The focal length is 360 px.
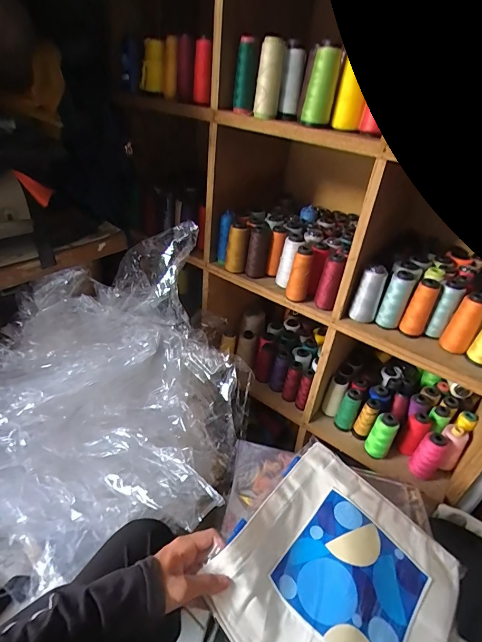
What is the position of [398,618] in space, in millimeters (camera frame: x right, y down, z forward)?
(183, 345, 417)

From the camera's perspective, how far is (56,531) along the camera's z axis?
0.573 meters

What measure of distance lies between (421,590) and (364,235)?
0.516 meters

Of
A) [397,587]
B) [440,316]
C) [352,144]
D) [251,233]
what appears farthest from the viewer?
[251,233]

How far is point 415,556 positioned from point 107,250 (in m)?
0.767

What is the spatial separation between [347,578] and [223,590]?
0.152 m

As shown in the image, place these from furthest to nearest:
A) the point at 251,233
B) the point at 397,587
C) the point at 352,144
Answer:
the point at 251,233, the point at 352,144, the point at 397,587

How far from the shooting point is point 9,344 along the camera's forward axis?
2.316ft

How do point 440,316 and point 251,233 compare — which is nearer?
point 440,316

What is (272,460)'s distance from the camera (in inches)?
24.52

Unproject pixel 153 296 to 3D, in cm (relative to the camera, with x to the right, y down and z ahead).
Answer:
(-17.5, -4.9, 71.5)

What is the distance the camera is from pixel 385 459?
81.4 cm

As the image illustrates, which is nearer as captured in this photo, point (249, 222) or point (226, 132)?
point (226, 132)

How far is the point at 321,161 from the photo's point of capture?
35.11 inches

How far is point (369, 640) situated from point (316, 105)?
726mm

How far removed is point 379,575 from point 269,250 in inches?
23.56

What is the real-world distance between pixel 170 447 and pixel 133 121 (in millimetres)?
696

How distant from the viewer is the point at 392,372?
0.904 m

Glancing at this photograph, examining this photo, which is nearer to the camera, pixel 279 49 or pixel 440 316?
pixel 279 49

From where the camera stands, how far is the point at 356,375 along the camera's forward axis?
0.916m

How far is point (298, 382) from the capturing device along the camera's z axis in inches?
35.15

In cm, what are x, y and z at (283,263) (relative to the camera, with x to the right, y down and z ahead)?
(9.1, -12.4, 77.1)

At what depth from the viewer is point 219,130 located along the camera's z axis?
69.0 cm
